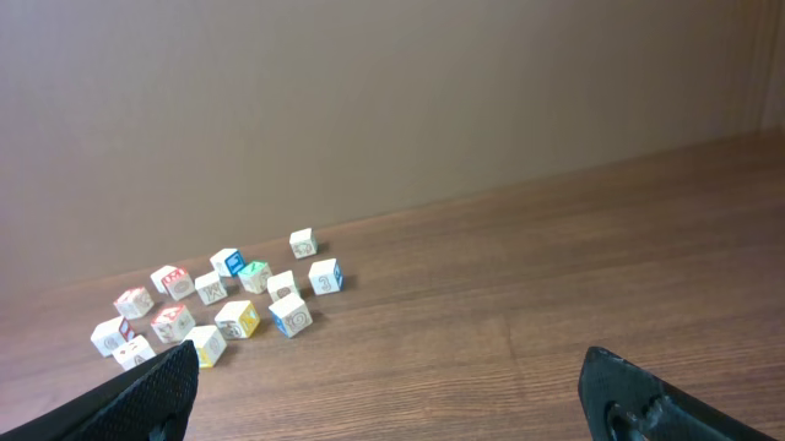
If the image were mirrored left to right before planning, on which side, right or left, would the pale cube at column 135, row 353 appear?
right

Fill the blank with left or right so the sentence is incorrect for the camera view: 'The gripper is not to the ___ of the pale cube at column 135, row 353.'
right

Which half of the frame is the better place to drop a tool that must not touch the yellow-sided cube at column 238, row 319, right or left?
right

